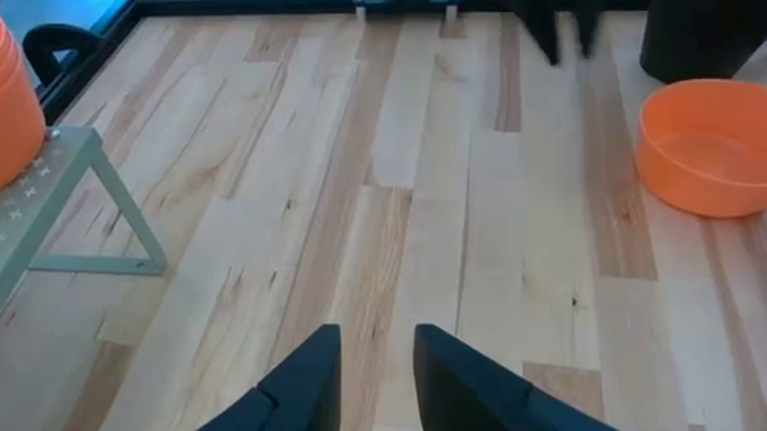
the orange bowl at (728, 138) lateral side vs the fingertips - right
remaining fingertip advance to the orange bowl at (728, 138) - 31cm
